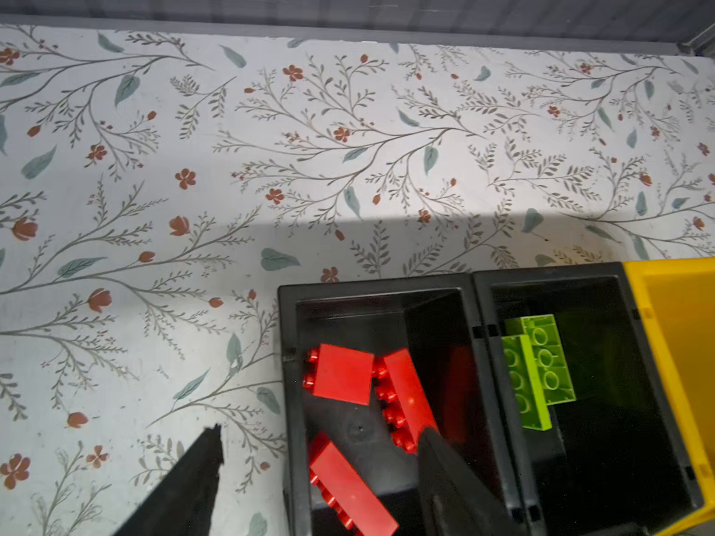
If you covered the right half of this photo with your hand, would most of the black container at (608, 484) still be visible? no
Would a small pan to the left move the black container at (608, 484) closer to the edge of the picture? yes
